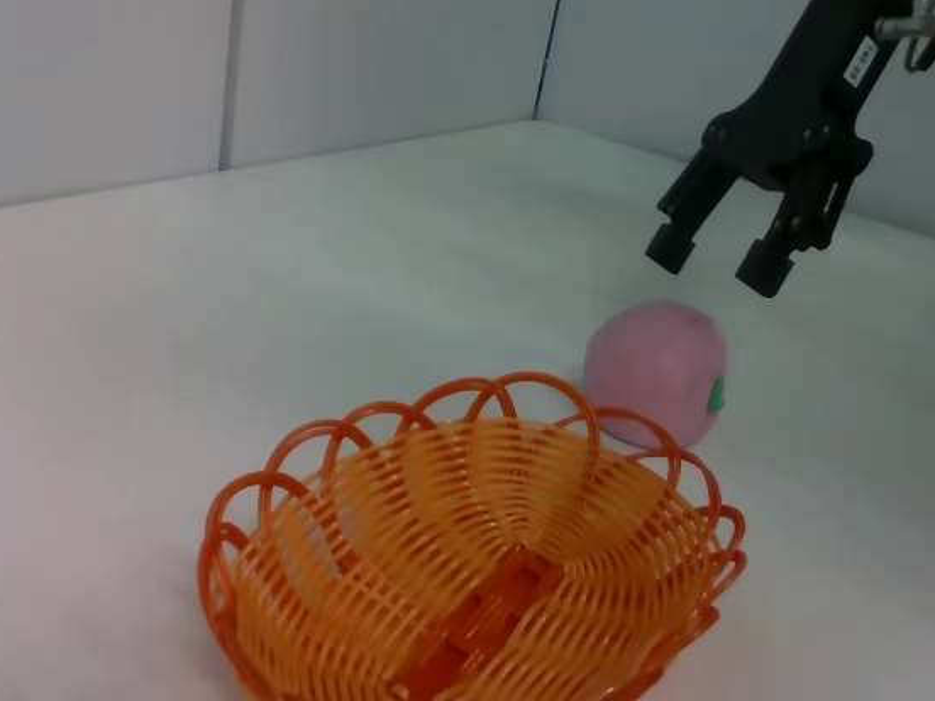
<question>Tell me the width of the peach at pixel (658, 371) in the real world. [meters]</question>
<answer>0.056 m</answer>
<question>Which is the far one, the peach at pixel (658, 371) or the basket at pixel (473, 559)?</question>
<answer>The peach</answer>
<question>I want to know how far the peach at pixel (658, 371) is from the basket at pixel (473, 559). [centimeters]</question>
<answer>12.2 cm</answer>
